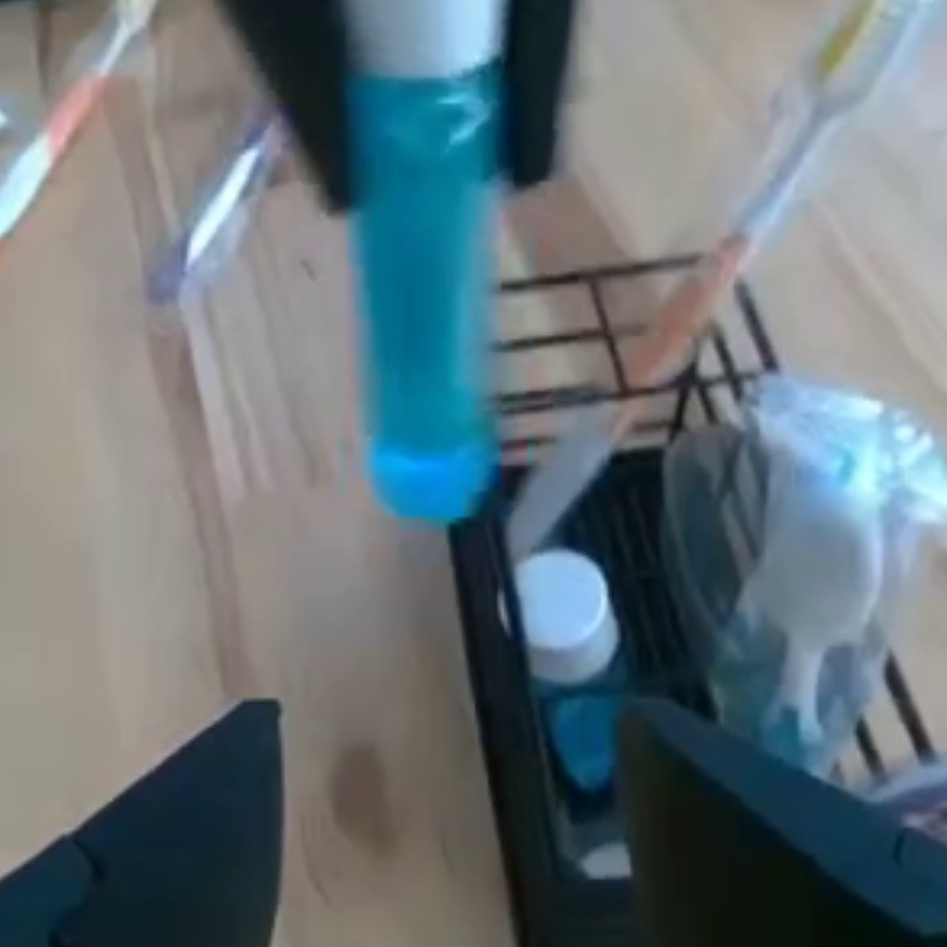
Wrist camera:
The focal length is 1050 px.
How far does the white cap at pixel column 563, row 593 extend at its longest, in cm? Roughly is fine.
It's 3 centimeters long.
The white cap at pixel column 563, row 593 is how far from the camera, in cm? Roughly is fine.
The depth is 22 centimeters.
